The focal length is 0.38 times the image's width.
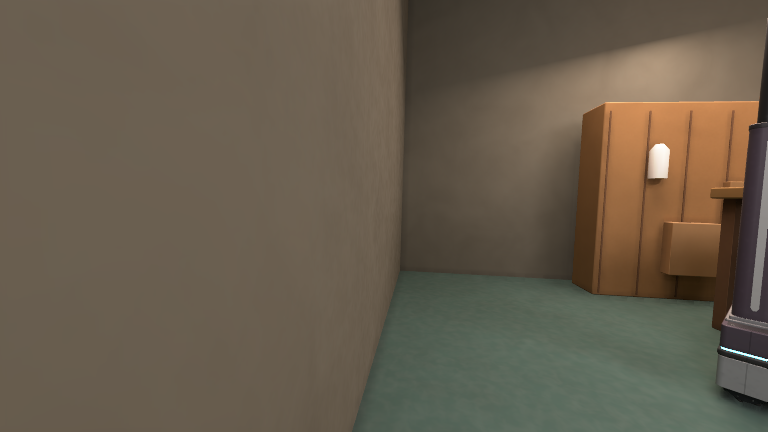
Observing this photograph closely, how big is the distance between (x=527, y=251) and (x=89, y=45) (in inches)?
109.54

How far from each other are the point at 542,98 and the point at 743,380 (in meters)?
2.092

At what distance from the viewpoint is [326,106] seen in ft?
1.720

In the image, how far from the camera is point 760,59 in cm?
230.0

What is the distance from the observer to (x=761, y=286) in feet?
3.313

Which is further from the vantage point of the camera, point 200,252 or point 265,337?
point 265,337

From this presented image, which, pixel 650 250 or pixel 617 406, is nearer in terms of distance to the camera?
pixel 617 406

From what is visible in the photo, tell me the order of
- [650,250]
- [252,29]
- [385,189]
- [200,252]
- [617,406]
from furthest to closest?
[650,250]
[385,189]
[617,406]
[252,29]
[200,252]

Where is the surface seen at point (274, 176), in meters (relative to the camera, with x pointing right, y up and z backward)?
(-0.122, 0.044, -0.349)

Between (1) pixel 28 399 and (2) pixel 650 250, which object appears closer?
(1) pixel 28 399

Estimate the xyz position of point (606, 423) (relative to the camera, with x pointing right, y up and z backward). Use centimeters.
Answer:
(63.8, -59.5, -89.8)

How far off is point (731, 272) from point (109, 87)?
2.339 metres

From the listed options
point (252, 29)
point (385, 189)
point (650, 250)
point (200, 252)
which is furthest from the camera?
point (650, 250)

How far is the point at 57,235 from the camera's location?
0.142 m

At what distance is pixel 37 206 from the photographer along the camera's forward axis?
13.4 centimetres

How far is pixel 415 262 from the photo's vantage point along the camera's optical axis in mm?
2687

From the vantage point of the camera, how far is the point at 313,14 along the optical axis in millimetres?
450

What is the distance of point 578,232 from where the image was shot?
7.765ft

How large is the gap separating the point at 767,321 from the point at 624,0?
2.487m

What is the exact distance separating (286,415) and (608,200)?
2388 millimetres

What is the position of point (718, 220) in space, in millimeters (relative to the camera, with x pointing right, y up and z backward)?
(2173, -29, -2034)

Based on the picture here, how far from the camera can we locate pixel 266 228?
1.098 ft

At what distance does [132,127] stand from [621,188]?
2.584 metres
